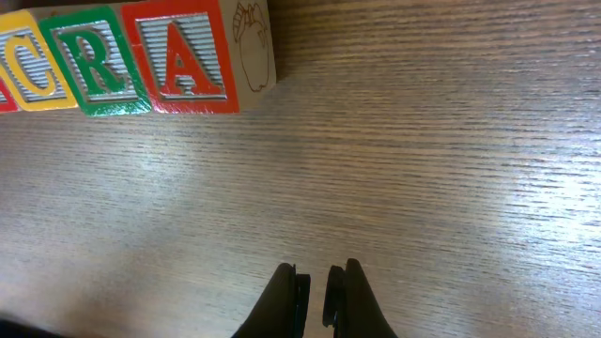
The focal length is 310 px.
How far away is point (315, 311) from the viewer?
17.2 centimetres

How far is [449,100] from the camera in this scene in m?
0.097

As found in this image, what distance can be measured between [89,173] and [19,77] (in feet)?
0.248

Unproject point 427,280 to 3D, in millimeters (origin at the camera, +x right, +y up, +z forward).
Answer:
(59, -51, 137)

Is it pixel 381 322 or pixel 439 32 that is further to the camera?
pixel 439 32

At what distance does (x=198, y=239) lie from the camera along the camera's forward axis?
6.74 inches

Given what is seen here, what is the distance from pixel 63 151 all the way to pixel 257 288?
0.133 m

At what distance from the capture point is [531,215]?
10.8 centimetres

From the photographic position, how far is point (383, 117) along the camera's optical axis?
0.348 feet

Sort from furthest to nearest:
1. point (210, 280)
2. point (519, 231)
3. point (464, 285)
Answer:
point (210, 280) → point (464, 285) → point (519, 231)

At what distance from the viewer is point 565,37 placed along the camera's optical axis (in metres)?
0.081

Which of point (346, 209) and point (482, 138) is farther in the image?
point (346, 209)

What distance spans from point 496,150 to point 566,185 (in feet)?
0.083

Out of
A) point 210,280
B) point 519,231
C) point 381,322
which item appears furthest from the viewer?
point 210,280

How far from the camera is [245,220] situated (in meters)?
0.152

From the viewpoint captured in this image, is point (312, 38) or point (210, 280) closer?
point (312, 38)

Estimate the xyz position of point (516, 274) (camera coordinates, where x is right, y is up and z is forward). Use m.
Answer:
(0.088, -0.043, 0.122)

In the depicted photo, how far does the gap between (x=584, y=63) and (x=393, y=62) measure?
50 mm

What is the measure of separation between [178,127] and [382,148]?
0.287ft

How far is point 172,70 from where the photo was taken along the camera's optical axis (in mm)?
86

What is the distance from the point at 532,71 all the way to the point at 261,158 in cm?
9.6

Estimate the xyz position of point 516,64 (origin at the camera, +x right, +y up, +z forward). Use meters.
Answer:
(0.063, 0.030, 0.087)

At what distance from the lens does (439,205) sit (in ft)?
0.382
